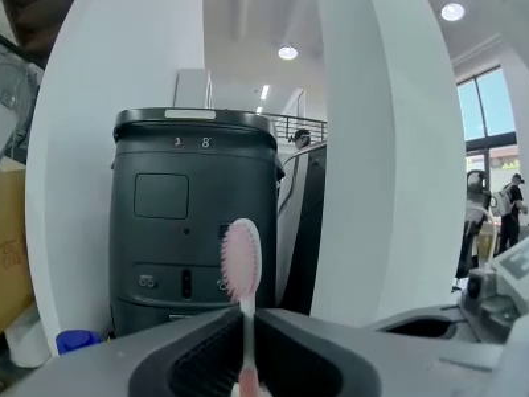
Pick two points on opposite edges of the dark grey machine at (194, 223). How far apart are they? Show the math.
Actual size ≈ 49.3 cm
Endpoints: (112, 220), (276, 227)
Size in pixels = sqrt((276 - 112)^2 + (227 - 220)^2) = 164 px
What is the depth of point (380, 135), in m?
0.276
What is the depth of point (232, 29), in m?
3.497
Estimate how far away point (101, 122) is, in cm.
62.9
